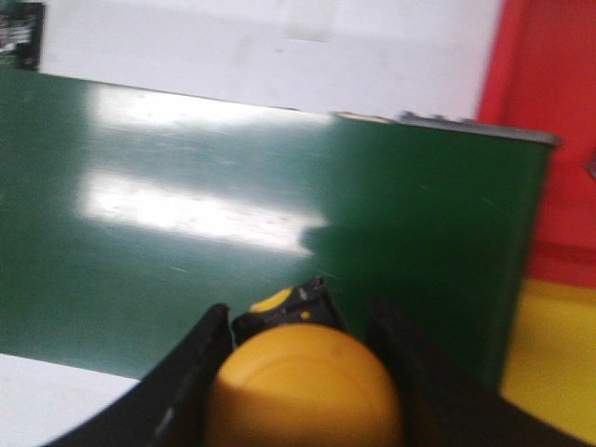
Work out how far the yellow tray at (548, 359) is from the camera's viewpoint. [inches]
11.0 inches
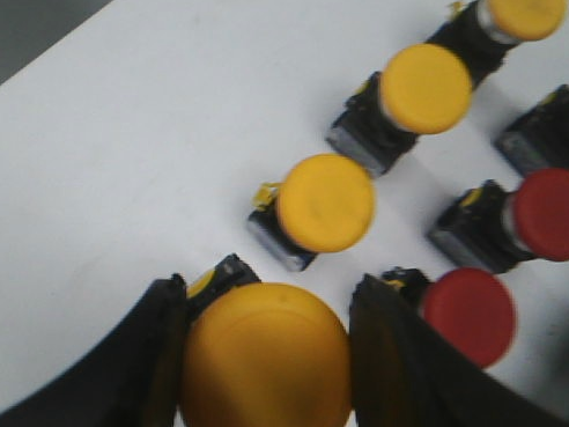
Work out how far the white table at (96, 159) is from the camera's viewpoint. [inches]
10.7 inches
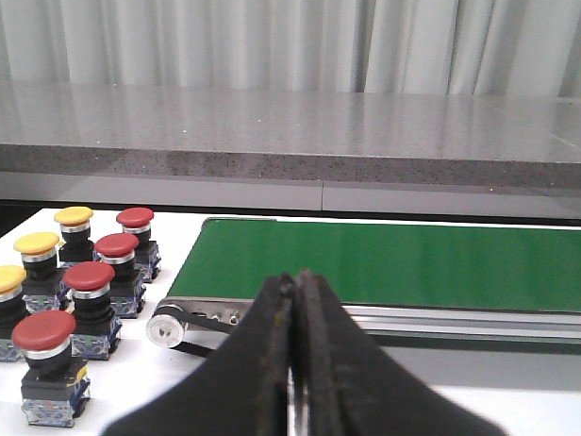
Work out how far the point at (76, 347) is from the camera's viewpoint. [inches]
15.4 inches
